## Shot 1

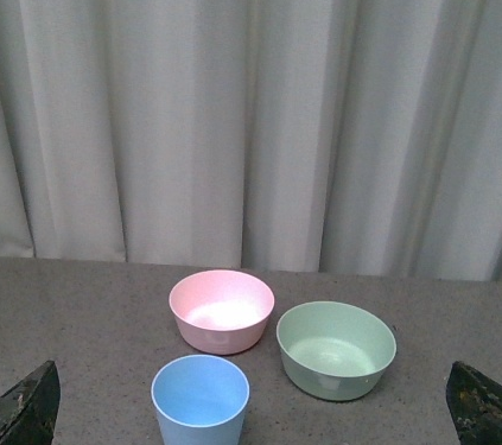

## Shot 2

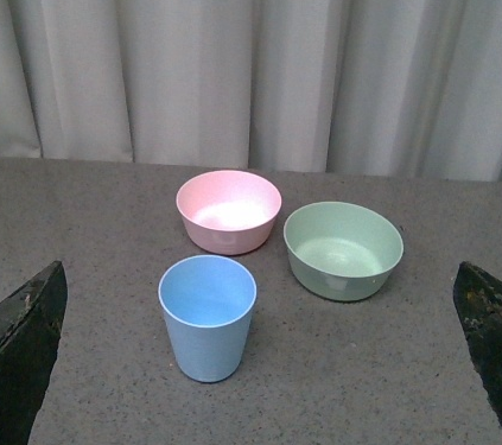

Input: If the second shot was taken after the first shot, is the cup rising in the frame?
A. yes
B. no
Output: A
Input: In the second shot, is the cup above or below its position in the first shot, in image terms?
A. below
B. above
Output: B
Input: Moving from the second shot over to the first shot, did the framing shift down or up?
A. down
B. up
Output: B
